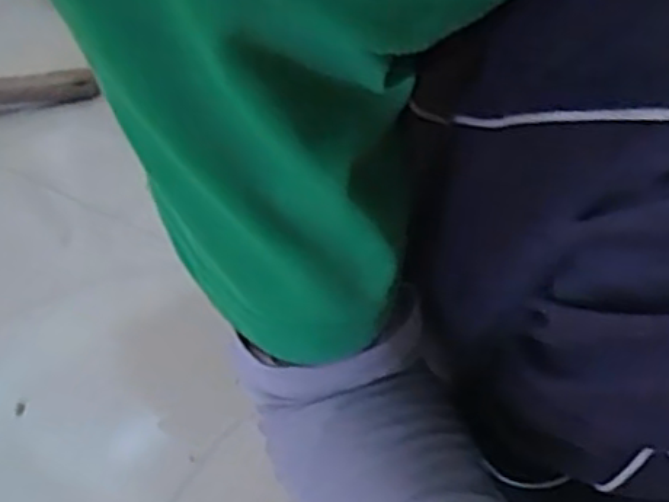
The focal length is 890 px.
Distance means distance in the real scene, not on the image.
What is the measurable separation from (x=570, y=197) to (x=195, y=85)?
0.108 meters

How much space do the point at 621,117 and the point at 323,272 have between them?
10.5 cm

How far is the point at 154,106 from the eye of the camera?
0.797 feet

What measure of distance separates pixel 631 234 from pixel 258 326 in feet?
0.464

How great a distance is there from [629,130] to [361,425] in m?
0.145

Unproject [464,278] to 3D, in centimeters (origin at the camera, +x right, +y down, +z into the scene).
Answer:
(4.7, 1.1, 32.9)

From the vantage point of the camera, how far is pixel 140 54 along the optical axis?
9.02 inches

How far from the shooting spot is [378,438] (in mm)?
315

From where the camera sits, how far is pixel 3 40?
944 mm

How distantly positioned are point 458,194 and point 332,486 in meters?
0.114

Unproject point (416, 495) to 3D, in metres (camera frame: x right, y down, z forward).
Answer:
(0.028, 0.085, 0.302)

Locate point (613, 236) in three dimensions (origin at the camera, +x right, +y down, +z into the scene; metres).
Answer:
(0.070, -0.003, 0.231)

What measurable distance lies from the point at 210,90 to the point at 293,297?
0.299ft

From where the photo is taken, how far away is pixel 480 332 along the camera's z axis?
1.137ft

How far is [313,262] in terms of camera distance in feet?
0.940

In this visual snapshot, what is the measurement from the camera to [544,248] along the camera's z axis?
0.272 meters

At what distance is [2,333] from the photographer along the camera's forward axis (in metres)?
0.631

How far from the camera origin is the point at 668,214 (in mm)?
209
